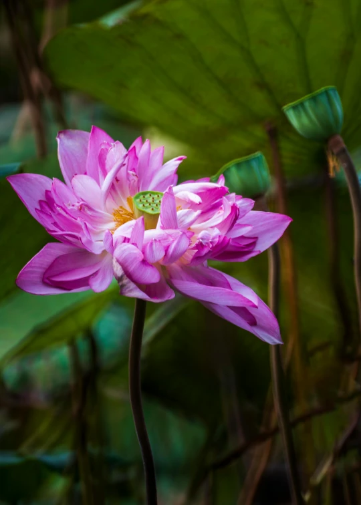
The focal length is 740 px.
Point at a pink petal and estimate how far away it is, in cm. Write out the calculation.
Pixel: (207, 286)
Opposite edges: (168, 271), (255, 304)
Size in the image = √((255 − 168)² + (304 − 271)²) = 93 px
True size ≈ 6.6 cm
Depth = focal length × true size ÷ size in the image = 740 × 6.6 ÷ 93 = 52.5 cm
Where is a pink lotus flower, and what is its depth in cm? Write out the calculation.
Pixel: (140, 234)
Opposite edges: (9, 180), (276, 320)
Size in the image = √((276 − 9)² + (320 − 180)²) = 301 px
True size ≈ 22.7 cm
Depth = focal length × true size ÷ size in the image = 740 × 22.7 ÷ 301 = 55.8 cm
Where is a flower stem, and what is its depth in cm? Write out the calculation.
Pixel: (280, 384)
Opposite edges: (272, 246), (296, 504)
Size in the image = √((296 − 272)² + (504 − 246)²) = 259 px
True size ≈ 23.0 cm
Depth = focal length × true size ÷ size in the image = 740 × 23.0 ÷ 259 = 65.7 cm
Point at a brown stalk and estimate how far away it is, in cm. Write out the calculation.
Pixel: (337, 264)
Opposite edges: (326, 172), (347, 355)
Size in the image = √((347 − 326)² + (355 − 172)²) = 184 px
True size ≈ 20.6 cm
Depth = focal length × true size ÷ size in the image = 740 × 20.6 ÷ 184 = 82.8 cm
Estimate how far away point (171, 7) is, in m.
0.748
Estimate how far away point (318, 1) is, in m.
0.723
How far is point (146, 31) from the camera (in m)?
0.781
